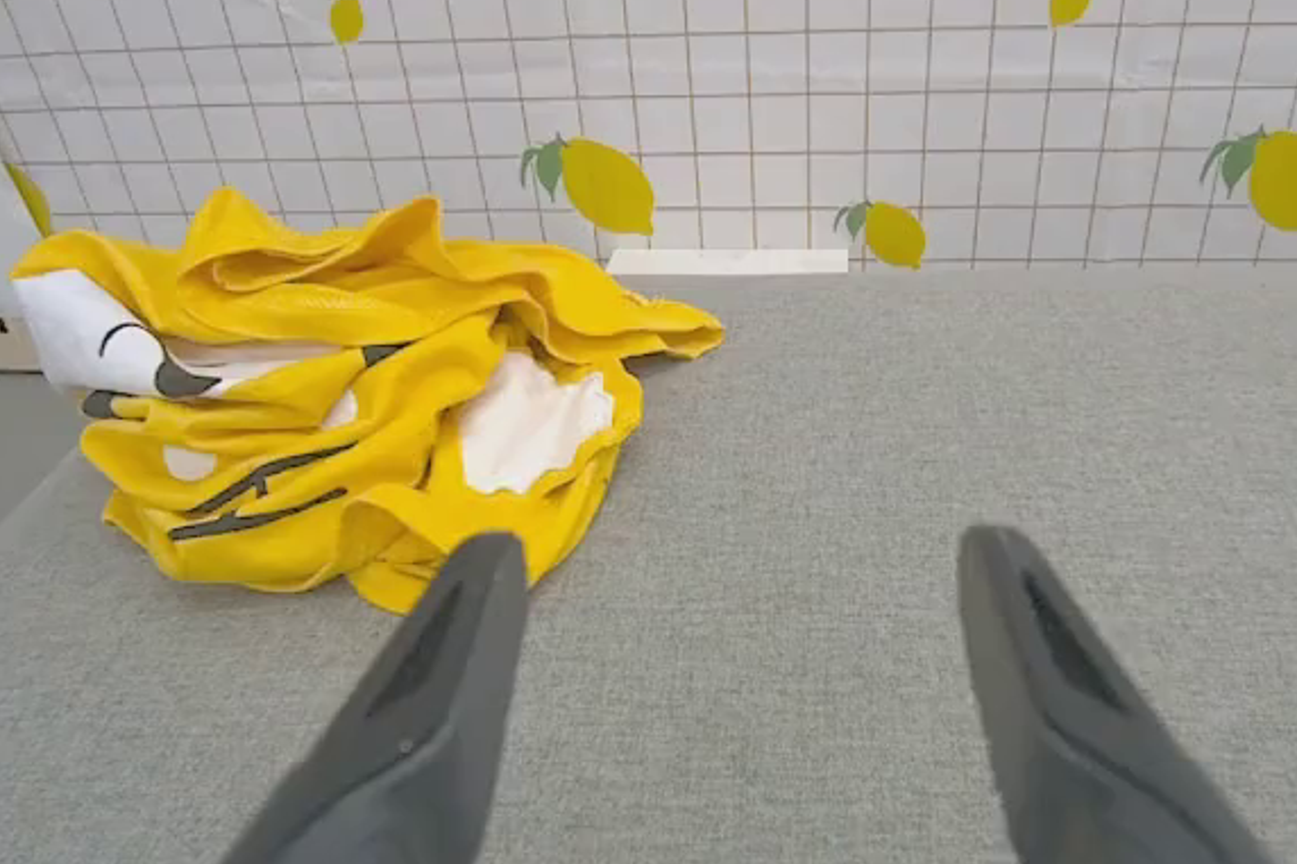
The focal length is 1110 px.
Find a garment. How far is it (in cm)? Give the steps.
Pixel: (366, 397)
Endpoints: (39, 349), (622, 437)
Size in pixels = √((622 − 39)² + (437 − 349)²) = 590 px
Actual size ≈ 18.4 cm
Distance from the camera = focal length × actual size / size in pixels = 1110 × 18.4 / 590 = 34.6 cm
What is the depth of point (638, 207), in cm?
100.1
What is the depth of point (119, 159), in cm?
102.0
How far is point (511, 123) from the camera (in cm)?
96.4
